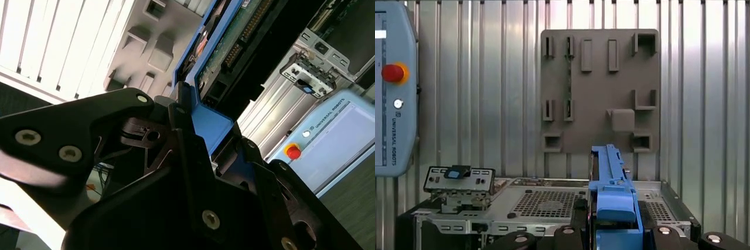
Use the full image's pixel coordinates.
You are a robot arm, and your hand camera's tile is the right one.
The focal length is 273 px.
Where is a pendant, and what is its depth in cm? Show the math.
Pixel: (394, 87)
Edge pixels: (395, 1), (395, 176)
Size in the image = 176 - 1 = 175 px
Physical size ~ 29.2 cm
Distance = focal length * physical size / size in the image = 273 * 29.2 / 175 = 45.6 cm
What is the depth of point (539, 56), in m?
0.488
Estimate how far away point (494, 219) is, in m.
0.322
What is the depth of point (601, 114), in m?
0.477
